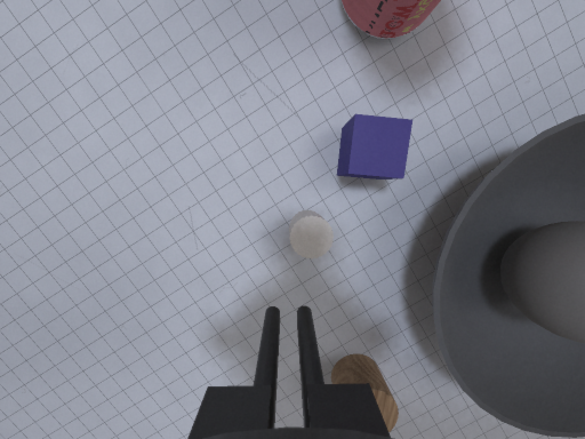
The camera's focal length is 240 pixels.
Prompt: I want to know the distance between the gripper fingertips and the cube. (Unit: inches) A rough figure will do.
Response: 3 inches

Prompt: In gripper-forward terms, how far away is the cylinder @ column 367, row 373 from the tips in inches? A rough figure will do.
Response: 1 inch

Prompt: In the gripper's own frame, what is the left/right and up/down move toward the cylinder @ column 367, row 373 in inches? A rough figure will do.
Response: right: 2 inches, then down: 2 inches

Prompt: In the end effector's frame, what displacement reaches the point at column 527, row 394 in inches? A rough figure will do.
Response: right: 5 inches, then down: 2 inches, then forward: 1 inch

